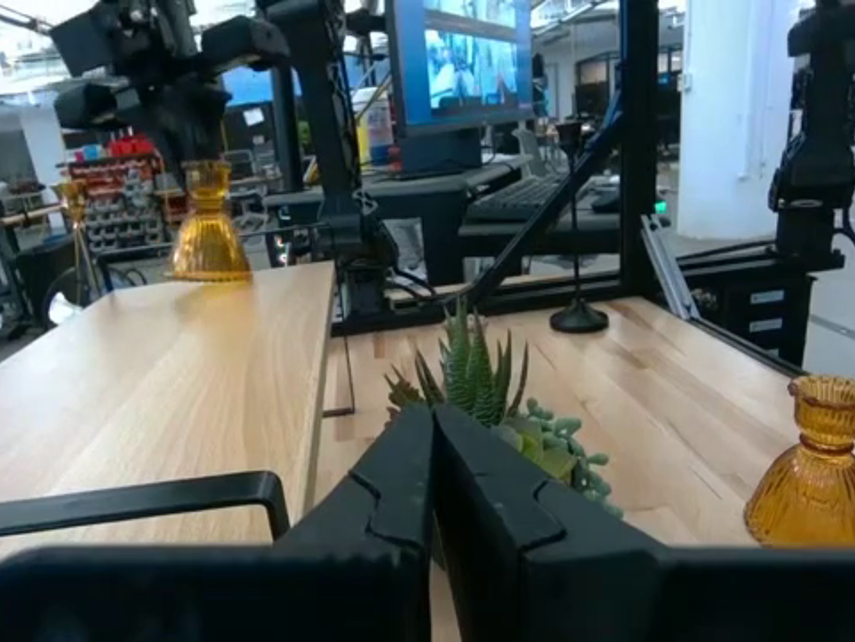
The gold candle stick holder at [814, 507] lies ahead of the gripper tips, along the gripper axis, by 15.1 cm.
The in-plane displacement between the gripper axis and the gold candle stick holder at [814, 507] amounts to 21.6 cm right and 13.4 cm down.
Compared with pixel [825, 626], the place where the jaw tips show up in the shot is higher.
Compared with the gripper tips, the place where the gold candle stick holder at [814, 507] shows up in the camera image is lower.
